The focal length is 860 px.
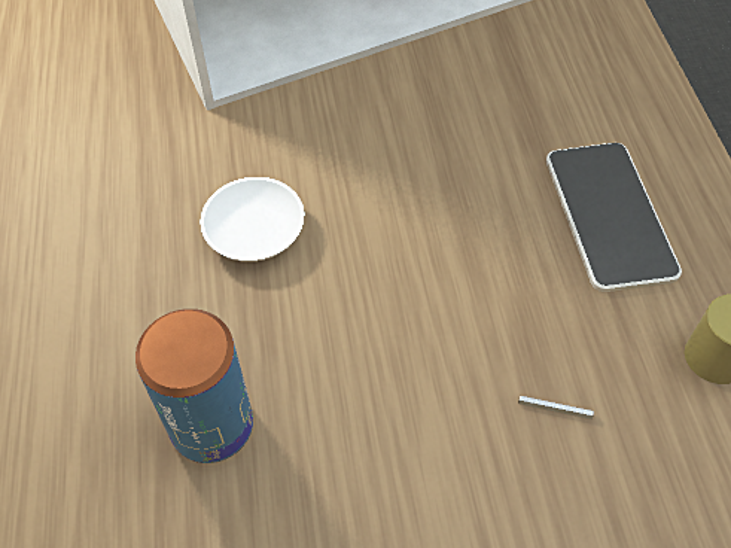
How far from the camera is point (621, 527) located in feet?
2.043

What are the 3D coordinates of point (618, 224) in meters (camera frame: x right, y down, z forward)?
(0.214, -0.043, 0.757)

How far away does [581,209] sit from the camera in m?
0.766

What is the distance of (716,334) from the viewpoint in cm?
64.2

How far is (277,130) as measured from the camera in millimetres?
833

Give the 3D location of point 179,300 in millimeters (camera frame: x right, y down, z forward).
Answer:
(-159, 22, 727)

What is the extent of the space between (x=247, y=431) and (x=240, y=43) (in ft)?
1.427

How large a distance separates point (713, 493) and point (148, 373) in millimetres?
404

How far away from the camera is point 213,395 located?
0.561 meters

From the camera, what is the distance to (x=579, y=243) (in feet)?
2.452

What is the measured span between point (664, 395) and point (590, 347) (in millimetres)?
63

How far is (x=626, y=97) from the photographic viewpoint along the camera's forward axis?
85.1 centimetres

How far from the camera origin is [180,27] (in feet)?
2.658

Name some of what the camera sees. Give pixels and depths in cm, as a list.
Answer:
- can (195, 384): 54.8 cm
- phone (612, 218): 76.1 cm
- cylinder (728, 338): 64.0 cm

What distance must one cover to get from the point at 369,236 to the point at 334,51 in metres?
0.230
